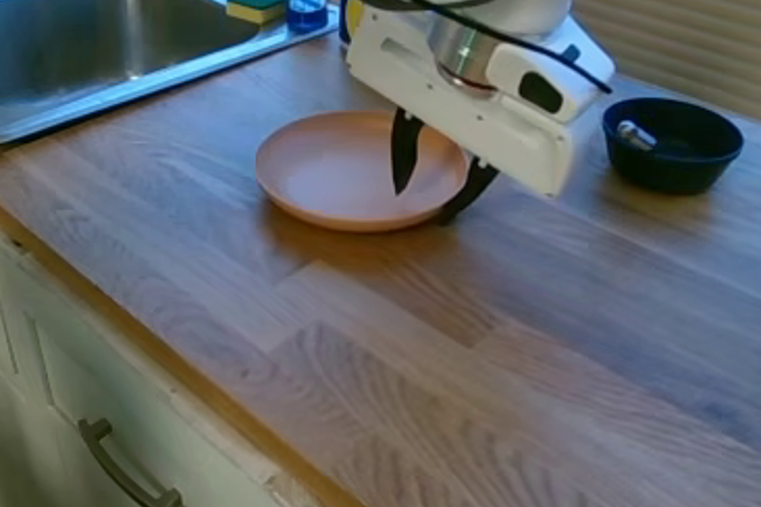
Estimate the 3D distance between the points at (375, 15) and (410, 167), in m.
0.14
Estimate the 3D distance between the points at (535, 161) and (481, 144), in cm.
4.3
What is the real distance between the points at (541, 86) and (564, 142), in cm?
4.6
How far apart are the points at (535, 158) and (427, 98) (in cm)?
9.2
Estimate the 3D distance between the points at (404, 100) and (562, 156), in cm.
13.2
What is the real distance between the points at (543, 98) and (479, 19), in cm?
6.7
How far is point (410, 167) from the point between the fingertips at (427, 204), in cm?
3.8
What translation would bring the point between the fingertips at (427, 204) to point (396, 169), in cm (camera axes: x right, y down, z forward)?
-2.8, -3.0, -1.4
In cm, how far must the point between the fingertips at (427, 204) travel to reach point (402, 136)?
7.3
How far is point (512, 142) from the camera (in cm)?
58.2
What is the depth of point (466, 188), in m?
0.64
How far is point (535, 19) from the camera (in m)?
0.51
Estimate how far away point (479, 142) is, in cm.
60.2
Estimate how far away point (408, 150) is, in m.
0.66
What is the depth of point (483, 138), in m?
0.60
